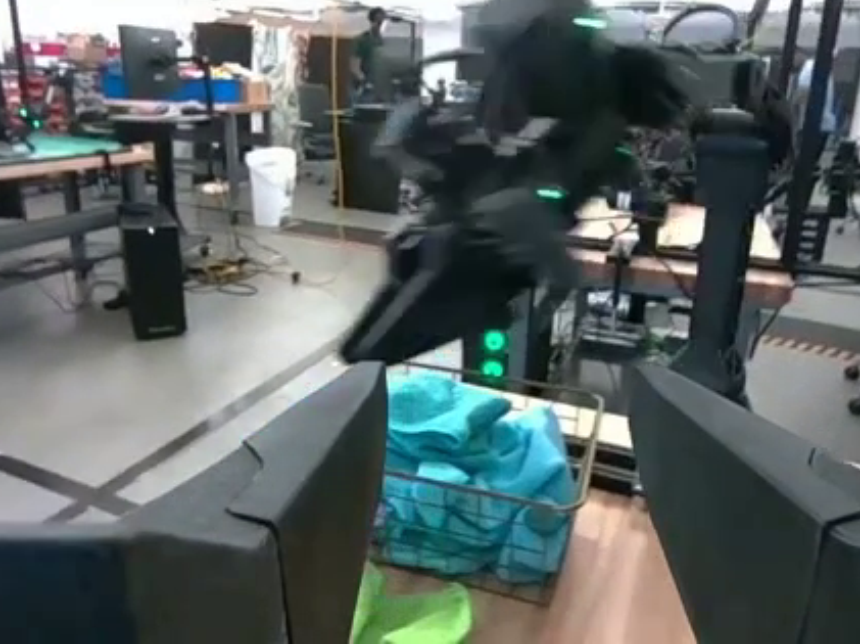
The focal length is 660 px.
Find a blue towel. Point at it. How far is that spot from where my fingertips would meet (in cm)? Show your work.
Where the fingertips would meet: at (517, 397), depth ≈ 11.0 cm
Blue towel: at (454, 532), depth ≈ 58.8 cm
Forward = object depth − fingertip depth = 58.8 − 11.0 = 47.8 cm
Right of the fingertips ≈ -1.1 cm
Down from the fingertips ≈ 20.4 cm
Straight-line distance = √(forward² + right² + down²) = √(47.8² + (-1.1)² + 20.4²) = 52.0 cm
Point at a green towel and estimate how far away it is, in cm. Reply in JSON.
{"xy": [413, 614], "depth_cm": 55.1}
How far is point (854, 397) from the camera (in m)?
2.85
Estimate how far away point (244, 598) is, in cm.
5.0
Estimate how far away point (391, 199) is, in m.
5.92
